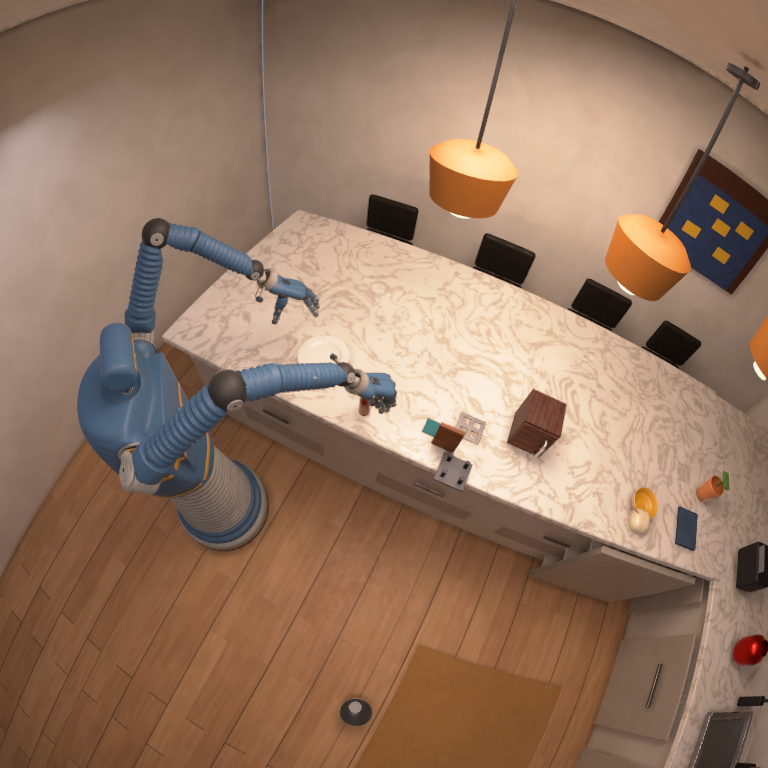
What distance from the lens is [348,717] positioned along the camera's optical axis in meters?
1.590

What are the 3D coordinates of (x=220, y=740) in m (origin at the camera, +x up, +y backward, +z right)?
(-2.102, -1.415, -0.964)

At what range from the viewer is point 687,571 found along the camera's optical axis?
4.613 feet

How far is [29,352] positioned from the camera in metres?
1.643

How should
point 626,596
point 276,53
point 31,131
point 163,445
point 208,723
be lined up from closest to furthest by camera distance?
point 163,445, point 31,131, point 208,723, point 626,596, point 276,53

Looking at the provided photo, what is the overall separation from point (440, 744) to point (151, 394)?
2.412 meters

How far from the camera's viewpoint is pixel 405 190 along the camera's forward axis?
2.801 meters

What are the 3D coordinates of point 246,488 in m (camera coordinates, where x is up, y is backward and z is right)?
(-0.592, -2.027, -0.779)

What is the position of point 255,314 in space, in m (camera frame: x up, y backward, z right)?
(0.382, -2.008, -0.707)

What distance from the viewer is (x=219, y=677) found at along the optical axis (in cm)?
165.7

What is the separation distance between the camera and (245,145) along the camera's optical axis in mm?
2710

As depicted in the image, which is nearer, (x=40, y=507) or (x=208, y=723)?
(x=208, y=723)

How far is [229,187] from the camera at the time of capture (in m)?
2.821

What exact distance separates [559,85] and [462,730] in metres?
3.965

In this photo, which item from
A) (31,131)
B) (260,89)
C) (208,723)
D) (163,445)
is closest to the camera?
(163,445)

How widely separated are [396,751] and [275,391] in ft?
7.232

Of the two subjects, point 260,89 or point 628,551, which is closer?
point 628,551

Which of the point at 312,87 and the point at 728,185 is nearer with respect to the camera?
the point at 728,185

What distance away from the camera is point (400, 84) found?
210.7cm

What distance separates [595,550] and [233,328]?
2.191 meters

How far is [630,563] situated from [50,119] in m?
3.751

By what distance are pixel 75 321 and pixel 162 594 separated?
185.2 cm

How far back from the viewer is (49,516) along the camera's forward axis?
1967 mm
